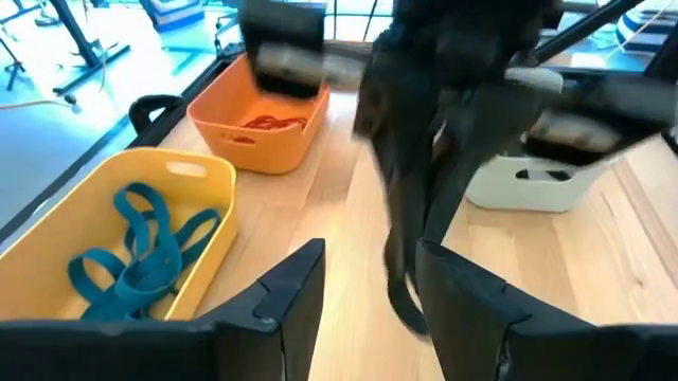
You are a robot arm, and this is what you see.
The yellow basket located at (192,178) is positioned to the gripper's left.
Lining my fingers up with the orange basket located at (267,151) takes a sideways move of 10 cm left.
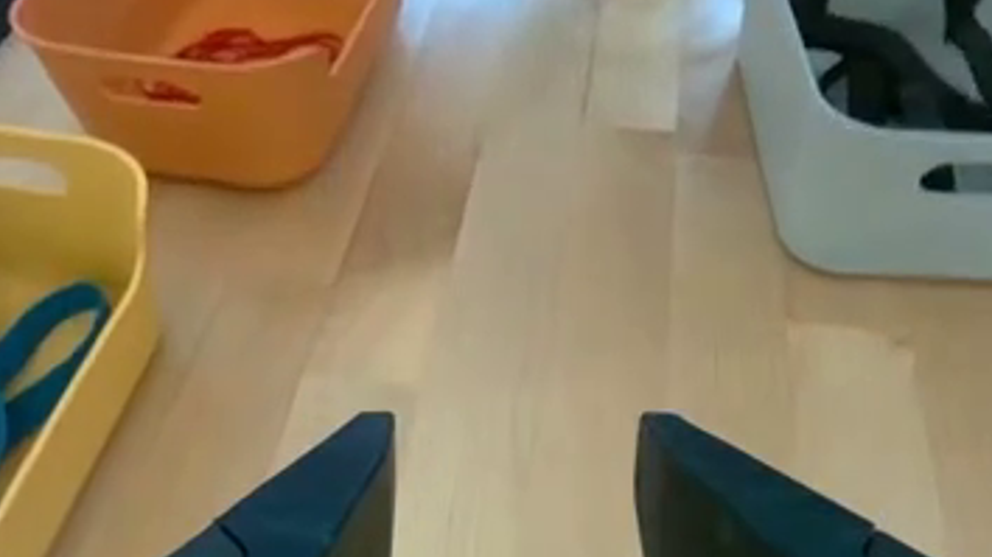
The pale grey basket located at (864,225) is positioned to the gripper's right.
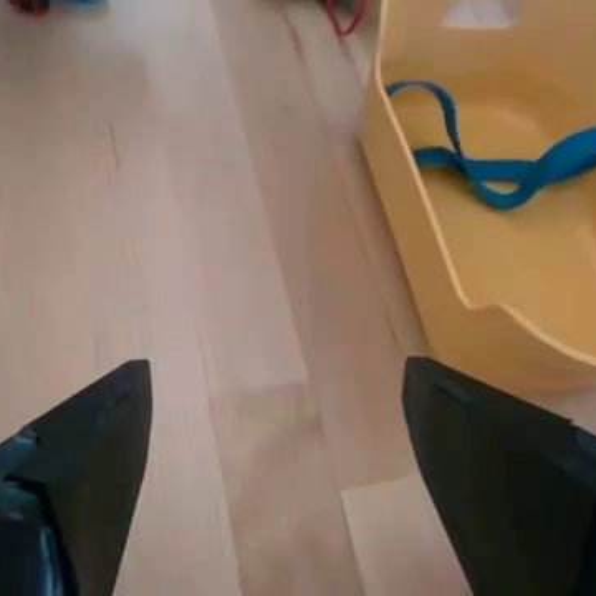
The yellow basket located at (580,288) is positioned to the gripper's right.
